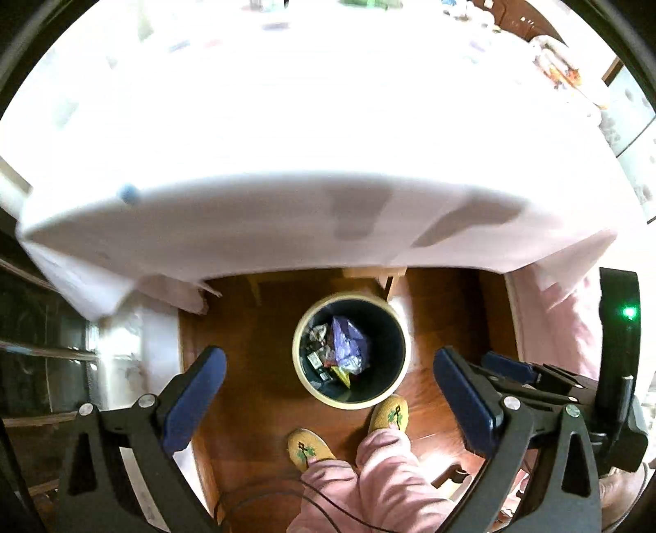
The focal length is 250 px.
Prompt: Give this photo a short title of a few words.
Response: Gripper above a waste bin

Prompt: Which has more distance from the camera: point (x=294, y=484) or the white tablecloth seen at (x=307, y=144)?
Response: point (x=294, y=484)

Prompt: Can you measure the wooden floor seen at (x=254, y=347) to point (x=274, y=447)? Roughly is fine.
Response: 32 centimeters

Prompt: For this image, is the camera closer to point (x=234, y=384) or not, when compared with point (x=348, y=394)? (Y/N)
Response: N

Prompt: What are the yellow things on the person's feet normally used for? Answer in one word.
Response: Walking

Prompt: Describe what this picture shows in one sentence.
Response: A wide view from above shows dark gripper jaws with blue pads near a round bin of rubbish on a wooden floor, beside a white-covered surface and a person in pink trousers and yellow slippers.

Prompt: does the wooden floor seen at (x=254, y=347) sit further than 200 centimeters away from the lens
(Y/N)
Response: N

